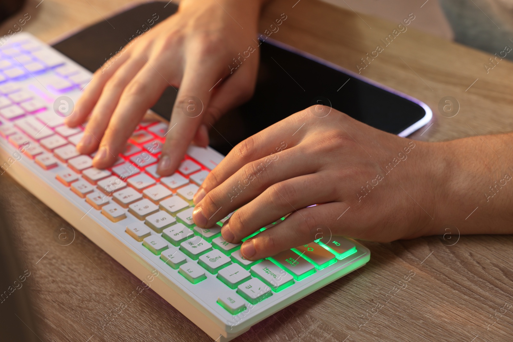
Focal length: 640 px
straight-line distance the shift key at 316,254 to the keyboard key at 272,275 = 0.04 metres
